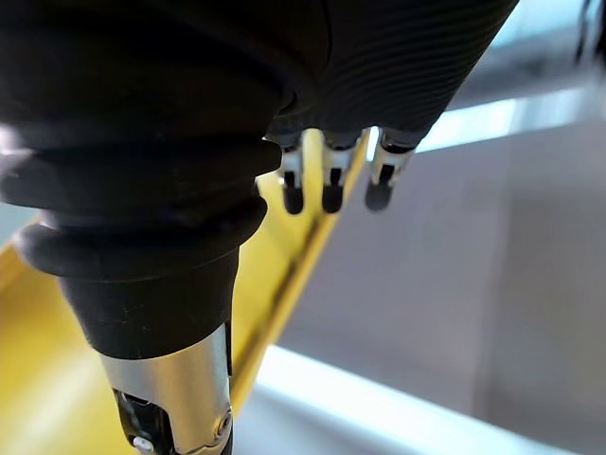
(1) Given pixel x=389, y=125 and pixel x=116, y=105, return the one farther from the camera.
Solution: Pixel x=389, y=125.
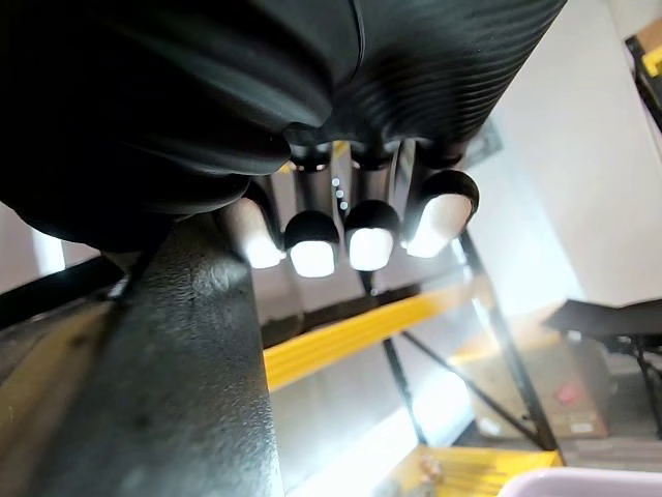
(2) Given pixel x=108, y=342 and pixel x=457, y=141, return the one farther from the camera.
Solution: Pixel x=457, y=141.
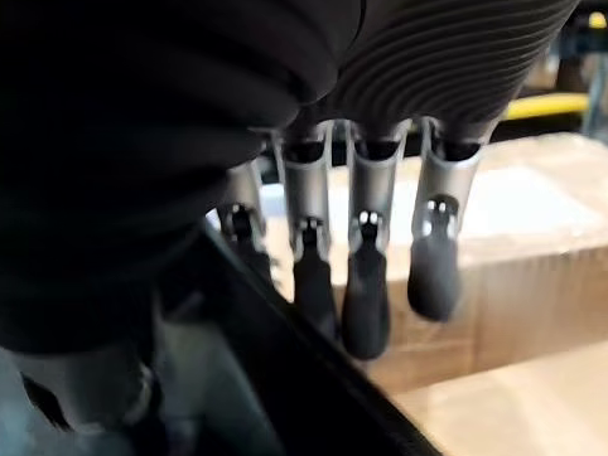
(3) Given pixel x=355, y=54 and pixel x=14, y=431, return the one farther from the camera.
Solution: Pixel x=14, y=431.
